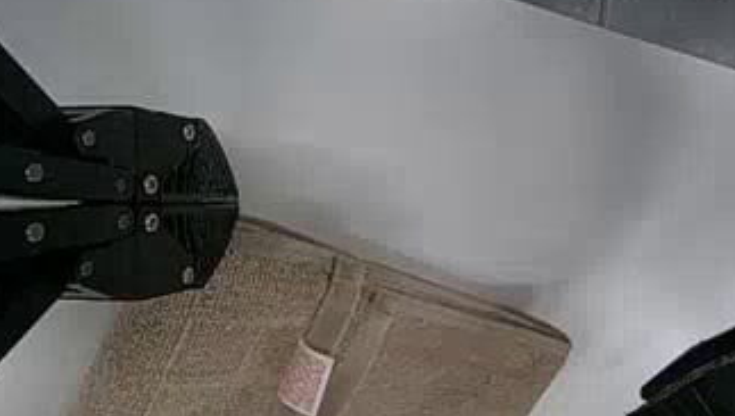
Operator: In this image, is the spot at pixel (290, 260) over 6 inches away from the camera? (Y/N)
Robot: Y
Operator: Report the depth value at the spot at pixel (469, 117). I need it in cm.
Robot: From the viewpoint of this photo, the spot at pixel (469, 117) is 27 centimeters away.
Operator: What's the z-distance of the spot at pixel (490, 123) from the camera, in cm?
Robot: The spot at pixel (490, 123) has a depth from the camera of 28 centimeters.
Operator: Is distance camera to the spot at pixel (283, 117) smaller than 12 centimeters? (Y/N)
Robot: N
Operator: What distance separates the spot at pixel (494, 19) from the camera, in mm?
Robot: From the viewpoint of this photo, the spot at pixel (494, 19) is 258 millimeters away.
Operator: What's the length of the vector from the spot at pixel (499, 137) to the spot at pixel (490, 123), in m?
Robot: In the real scene, the spot at pixel (499, 137) and the spot at pixel (490, 123) are separated by 0.01 meters, point to point.
